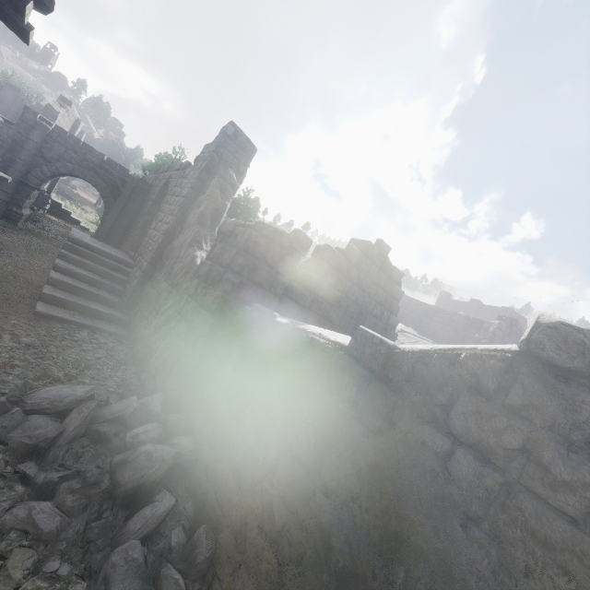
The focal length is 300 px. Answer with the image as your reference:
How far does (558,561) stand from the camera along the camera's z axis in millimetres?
1847

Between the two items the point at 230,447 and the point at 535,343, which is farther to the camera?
the point at 230,447

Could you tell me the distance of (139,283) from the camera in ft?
32.2

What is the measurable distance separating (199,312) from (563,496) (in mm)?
5172

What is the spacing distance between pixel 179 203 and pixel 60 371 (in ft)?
20.6

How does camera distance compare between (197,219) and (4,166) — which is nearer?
(197,219)

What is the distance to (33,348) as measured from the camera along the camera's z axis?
20.2 ft

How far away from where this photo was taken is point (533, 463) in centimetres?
212

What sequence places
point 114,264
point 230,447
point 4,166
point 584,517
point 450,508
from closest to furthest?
point 584,517 < point 450,508 < point 230,447 < point 114,264 < point 4,166

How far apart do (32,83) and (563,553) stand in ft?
375

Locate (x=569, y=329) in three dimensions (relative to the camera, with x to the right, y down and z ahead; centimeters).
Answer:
(208, 26, 224)

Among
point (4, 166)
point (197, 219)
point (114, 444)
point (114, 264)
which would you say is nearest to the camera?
point (114, 444)

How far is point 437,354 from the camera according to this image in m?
2.85

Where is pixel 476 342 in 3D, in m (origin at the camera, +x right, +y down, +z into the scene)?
(9.79, 2.56, 15.94)

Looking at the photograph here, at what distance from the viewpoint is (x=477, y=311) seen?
4212cm

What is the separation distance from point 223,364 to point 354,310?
4.55 metres

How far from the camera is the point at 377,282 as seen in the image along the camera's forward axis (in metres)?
8.73

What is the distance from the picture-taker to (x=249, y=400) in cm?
419

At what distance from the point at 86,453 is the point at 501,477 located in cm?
495

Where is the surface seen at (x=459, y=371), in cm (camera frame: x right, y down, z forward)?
(148, 69, 265)

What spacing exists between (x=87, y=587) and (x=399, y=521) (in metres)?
3.21

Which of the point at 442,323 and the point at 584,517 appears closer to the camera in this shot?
the point at 584,517

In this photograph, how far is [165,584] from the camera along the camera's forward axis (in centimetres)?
315
